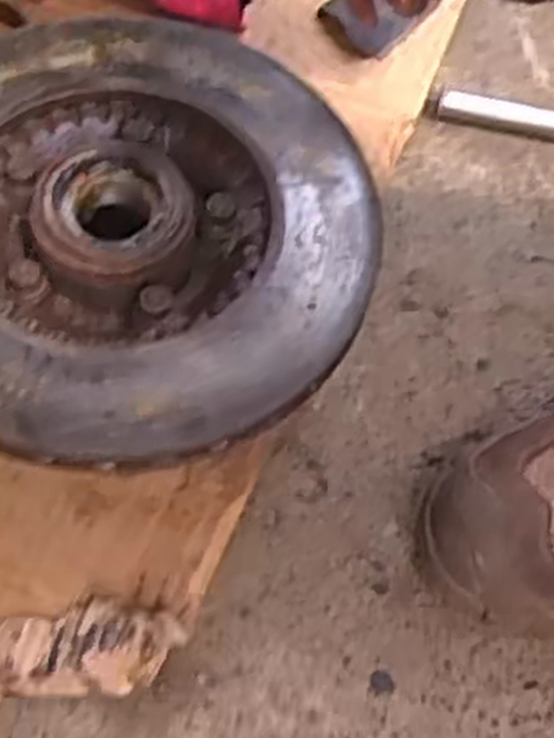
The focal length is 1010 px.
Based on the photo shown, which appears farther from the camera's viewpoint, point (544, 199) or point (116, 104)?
point (544, 199)

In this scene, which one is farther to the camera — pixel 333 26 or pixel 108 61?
pixel 333 26

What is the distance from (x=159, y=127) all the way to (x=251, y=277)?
0.102 metres

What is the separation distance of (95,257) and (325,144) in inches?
5.18

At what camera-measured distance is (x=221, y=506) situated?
487 millimetres

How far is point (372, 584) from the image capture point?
0.486m

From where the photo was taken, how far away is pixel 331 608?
0.478 meters

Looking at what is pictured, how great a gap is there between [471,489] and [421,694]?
0.096 m

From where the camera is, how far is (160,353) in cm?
43.5

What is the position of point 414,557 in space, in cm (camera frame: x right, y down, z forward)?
(6.7, 9.2, 49.7)

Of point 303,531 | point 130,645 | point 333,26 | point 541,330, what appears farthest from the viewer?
point 333,26

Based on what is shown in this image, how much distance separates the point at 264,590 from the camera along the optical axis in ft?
1.571

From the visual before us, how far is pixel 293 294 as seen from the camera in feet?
1.502

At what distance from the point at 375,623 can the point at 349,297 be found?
0.153 metres

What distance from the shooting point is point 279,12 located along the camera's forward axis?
25.67 inches

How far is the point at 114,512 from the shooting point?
0.482 metres

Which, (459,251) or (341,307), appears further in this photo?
(459,251)

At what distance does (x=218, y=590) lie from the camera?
47.5 cm

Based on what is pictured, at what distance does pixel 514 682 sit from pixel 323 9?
1.374 feet

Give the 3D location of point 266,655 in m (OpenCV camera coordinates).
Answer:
(-0.005, 0.133, 0.463)

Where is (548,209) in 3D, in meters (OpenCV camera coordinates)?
(0.157, -0.092, 0.611)

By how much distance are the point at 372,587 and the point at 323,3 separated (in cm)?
37.8

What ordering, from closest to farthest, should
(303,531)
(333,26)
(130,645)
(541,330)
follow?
(130,645) → (303,531) → (541,330) → (333,26)
